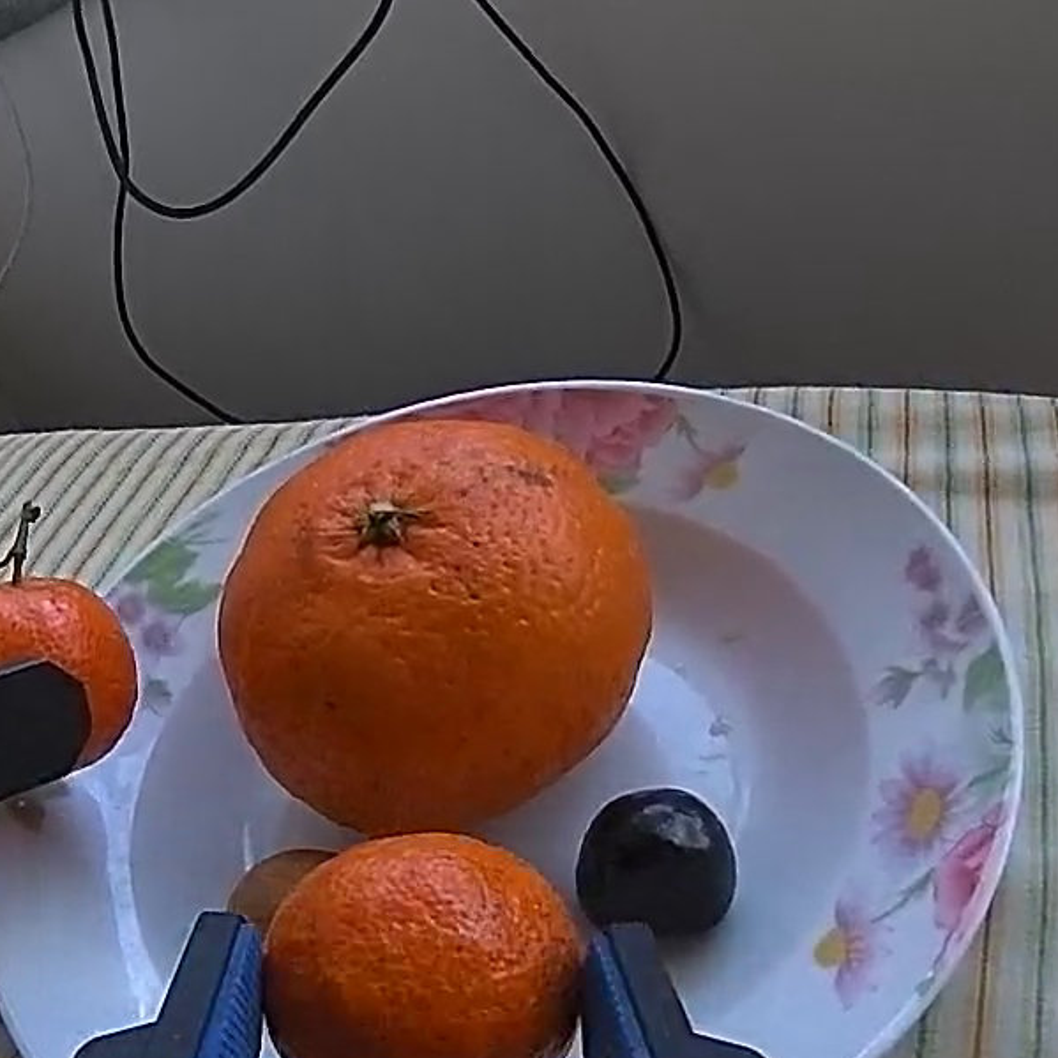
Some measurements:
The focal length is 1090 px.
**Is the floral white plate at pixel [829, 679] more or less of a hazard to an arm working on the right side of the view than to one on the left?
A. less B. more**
B.

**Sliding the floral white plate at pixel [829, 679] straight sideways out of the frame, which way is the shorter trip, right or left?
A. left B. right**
B.

